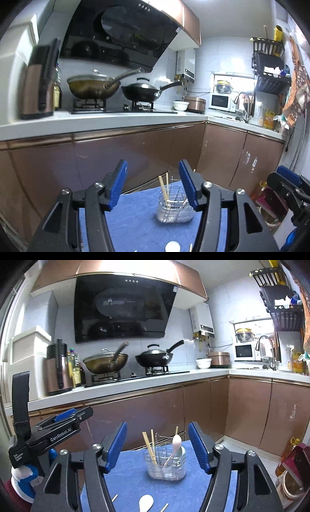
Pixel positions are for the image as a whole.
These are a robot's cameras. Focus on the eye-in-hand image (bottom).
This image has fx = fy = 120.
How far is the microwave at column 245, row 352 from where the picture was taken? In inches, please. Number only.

45.8

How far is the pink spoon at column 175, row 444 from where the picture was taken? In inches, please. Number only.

13.6

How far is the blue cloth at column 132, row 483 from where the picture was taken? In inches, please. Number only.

13.6

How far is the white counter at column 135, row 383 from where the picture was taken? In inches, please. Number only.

22.3

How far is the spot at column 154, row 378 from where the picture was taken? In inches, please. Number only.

24.4

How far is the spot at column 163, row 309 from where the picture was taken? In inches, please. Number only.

35.7

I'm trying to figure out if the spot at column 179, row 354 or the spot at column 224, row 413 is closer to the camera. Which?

spot at column 224, row 413

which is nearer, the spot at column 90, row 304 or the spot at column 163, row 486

spot at column 163, row 486

